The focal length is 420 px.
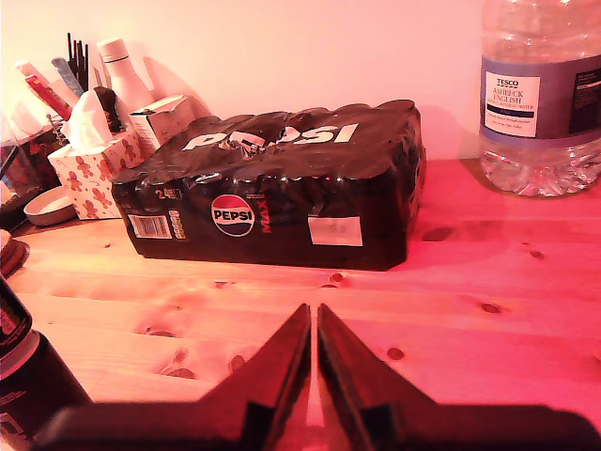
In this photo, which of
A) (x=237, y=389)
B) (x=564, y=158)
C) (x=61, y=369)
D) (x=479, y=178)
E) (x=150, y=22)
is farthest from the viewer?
(x=150, y=22)

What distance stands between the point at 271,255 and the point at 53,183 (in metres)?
0.60

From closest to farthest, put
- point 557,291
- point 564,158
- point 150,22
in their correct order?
point 557,291 < point 564,158 < point 150,22

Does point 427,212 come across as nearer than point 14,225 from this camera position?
Yes

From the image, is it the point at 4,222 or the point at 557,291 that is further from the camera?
the point at 4,222

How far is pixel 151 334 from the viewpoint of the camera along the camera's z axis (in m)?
0.48

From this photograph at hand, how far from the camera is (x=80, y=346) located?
1.596ft

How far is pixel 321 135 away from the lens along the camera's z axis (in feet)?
1.87

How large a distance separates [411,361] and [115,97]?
26.73 inches

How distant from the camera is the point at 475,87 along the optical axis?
62.5cm

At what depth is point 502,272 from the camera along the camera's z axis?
456 mm

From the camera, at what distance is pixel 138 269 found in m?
0.60

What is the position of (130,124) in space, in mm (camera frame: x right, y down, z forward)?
(-315, -185, 764)

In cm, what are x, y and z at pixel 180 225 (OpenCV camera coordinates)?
(-16.6, -0.4, 56.1)

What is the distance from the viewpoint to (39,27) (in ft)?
2.63

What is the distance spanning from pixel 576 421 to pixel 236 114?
77.5cm

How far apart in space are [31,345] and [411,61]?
0.58 meters

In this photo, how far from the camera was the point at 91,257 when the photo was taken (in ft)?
2.14

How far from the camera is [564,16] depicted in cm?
44.6

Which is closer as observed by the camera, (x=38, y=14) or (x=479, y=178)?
(x=479, y=178)

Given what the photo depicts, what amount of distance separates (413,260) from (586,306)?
0.568ft

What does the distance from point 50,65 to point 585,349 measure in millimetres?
989

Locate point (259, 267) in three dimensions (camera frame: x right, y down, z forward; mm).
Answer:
(-61, 51, 548)
